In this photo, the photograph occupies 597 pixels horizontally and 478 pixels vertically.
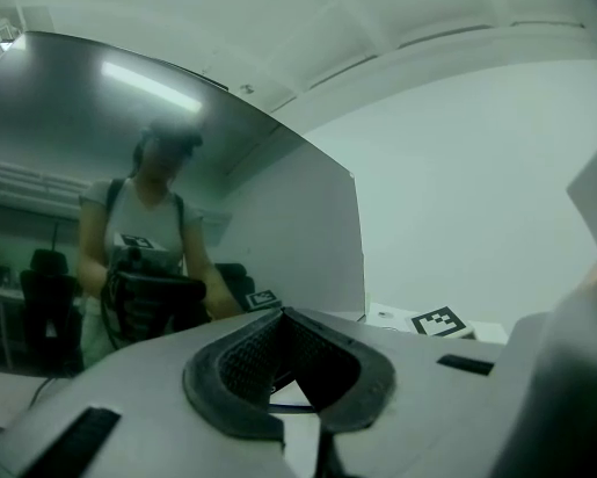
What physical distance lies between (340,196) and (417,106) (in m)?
1.751

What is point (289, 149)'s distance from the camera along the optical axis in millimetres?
239

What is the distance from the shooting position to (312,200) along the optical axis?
0.884 feet

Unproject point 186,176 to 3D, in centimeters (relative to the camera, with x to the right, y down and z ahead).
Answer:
(-9.8, -5.3, 12.8)

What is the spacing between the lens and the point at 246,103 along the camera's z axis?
0.179 metres

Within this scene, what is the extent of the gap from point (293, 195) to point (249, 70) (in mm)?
3247

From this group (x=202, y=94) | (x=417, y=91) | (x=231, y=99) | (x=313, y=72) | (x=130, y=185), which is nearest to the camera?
(x=130, y=185)

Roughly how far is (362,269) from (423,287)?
3.954 ft

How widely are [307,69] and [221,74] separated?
1.433 m

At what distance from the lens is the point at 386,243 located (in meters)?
1.454

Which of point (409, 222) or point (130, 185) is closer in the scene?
point (130, 185)

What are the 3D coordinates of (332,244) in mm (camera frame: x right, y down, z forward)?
(59, 9, 305)

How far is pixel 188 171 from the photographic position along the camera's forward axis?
0.424ft

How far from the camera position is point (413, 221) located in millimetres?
1309

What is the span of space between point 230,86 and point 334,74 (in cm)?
182.9

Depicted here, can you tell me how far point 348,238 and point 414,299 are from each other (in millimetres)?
1318

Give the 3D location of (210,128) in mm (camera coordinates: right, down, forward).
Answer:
(-88, -113, 143)

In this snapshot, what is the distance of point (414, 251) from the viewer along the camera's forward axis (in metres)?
1.294

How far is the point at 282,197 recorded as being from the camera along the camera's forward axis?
219mm

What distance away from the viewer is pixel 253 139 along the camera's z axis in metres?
0.187

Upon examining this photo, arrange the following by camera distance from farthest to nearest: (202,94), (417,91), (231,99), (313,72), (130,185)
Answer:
(313,72) > (417,91) > (231,99) > (202,94) > (130,185)

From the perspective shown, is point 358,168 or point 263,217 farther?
point 358,168

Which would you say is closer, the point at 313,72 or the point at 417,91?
the point at 417,91
